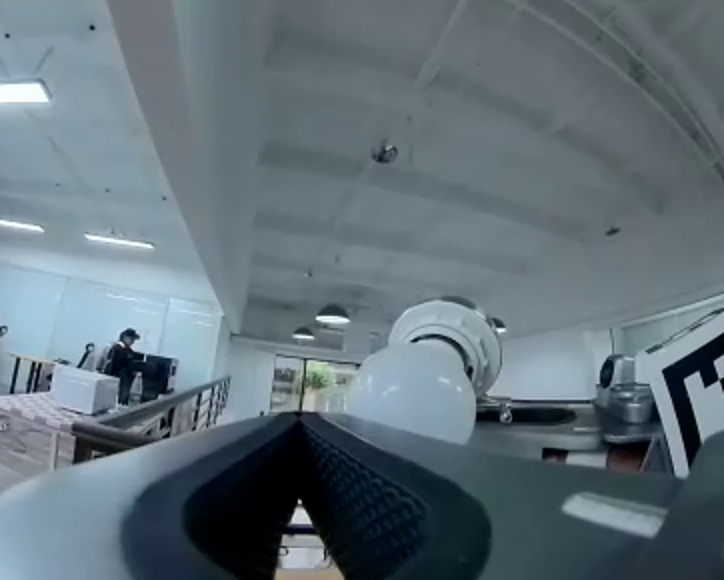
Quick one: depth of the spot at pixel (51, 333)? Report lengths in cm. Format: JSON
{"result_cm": 356.5}
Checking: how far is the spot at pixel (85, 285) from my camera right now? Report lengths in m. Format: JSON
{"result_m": 4.049}
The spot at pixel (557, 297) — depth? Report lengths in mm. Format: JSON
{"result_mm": 5850}
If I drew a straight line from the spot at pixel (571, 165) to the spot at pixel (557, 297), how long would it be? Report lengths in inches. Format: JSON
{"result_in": 131.6}
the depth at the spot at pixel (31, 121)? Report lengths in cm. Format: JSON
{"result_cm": 193.9}
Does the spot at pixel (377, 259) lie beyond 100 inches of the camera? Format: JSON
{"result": true}
